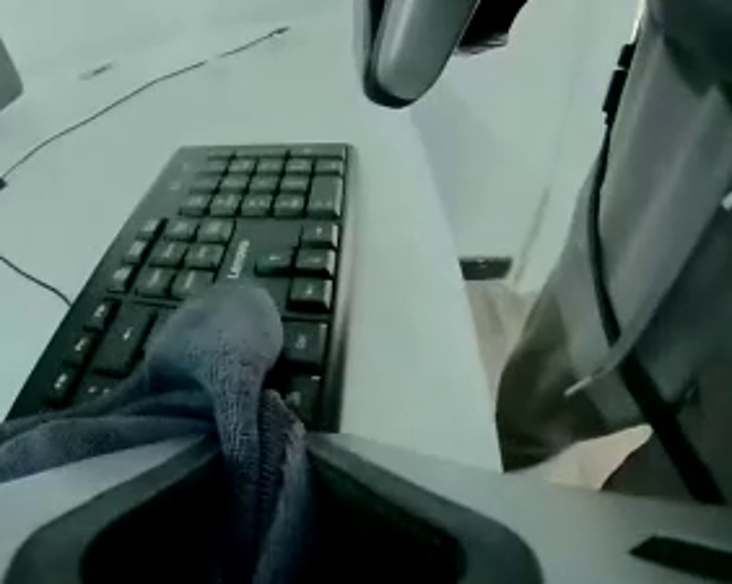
Operator: Along the camera's viewing axis, how much farther is pixel column 221, row 71 than pixel column 24, row 201 in centimeters?
Robot: 15.9 cm.
Operator: Tell me whether pixel column 593, row 151 is closer to the camera than the cloth at pixel column 245, row 416.
Robot: No.
Operator: Find the depth of the keyboard at pixel column 240, row 219. (Unit: centimeters)
Robot: 20.4 cm.
